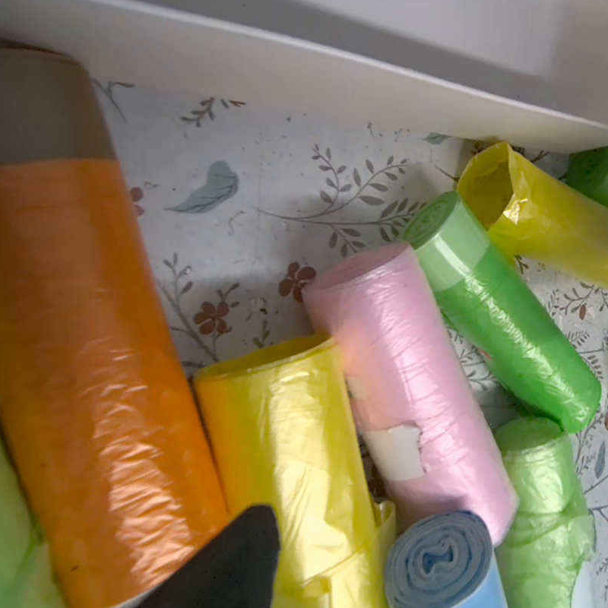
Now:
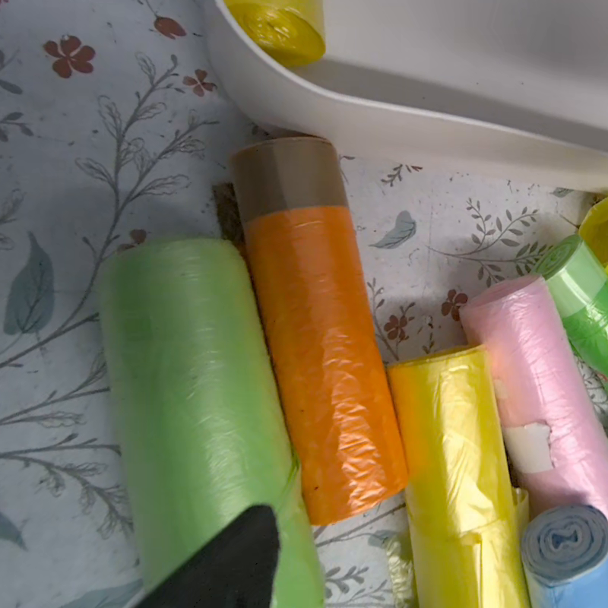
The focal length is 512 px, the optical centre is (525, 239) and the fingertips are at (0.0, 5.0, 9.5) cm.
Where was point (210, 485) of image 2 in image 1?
out of view
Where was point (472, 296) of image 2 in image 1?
[320, 271]
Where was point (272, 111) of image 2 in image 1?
out of view
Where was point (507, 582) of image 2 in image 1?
out of view
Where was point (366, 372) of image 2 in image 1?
[153, 396]
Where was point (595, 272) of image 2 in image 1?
[476, 237]
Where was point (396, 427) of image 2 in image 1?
[208, 459]
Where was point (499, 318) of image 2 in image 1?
[353, 303]
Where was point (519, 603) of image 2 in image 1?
out of view
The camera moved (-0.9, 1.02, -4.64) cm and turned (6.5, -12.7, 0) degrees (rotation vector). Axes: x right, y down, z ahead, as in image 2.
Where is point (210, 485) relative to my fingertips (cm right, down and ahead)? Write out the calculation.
Match in image 1: out of view, so can't triangulate
Estimated depth ≈ 17.0 cm
Right of the camera ≈ -10.5 cm
Down from the camera ≈ 7.7 cm
From the fingertips = (right, down, depth) - fingertips = (-10.5, 7.7, 17.0) - (0.0, 5.0, 9.5) = (-10.5, 2.7, 7.5) cm
Would closing now pinch that exact spot? no
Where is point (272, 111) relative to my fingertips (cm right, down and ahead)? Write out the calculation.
Match in image 1: out of view, so can't triangulate
Estimated depth ≈ 21.4 cm
Right of the camera ≈ -10.6 cm
Down from the camera ≈ -5.0 cm
From the fingertips = (right, down, depth) - fingertips = (-10.6, -5.0, 21.4) - (0.0, 5.0, 9.5) = (-10.6, -10.0, 11.9) cm
Would closing now pinch that exact spot? no
